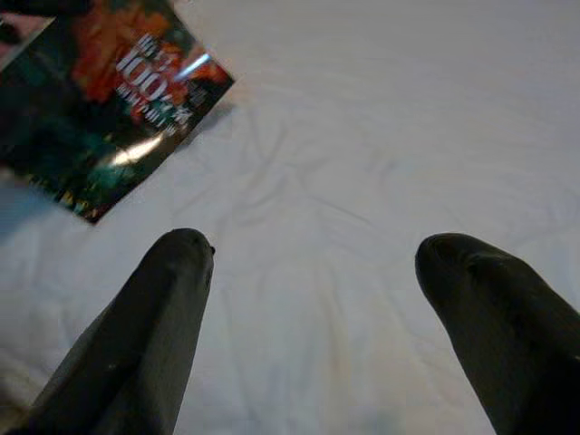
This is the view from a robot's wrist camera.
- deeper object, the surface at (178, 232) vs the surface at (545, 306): The surface at (178, 232).
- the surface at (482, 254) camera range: 78 millimeters.
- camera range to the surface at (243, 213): 319 millimeters.
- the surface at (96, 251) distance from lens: 294 millimeters.
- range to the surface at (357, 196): 335 millimeters.
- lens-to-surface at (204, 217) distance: 316 millimeters.
